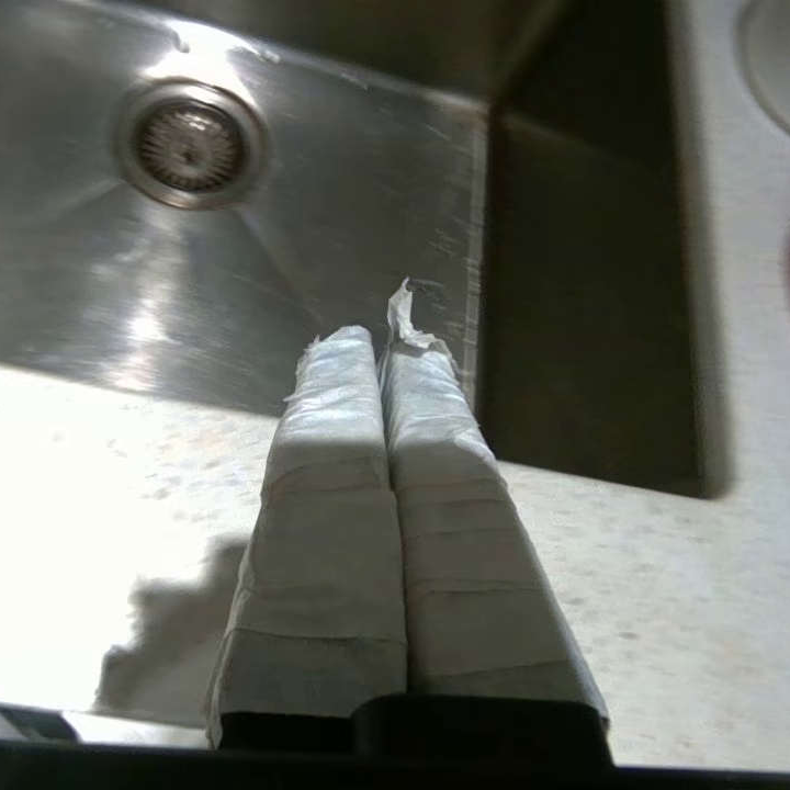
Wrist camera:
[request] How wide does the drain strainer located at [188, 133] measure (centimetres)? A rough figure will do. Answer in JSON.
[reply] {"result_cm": 11}
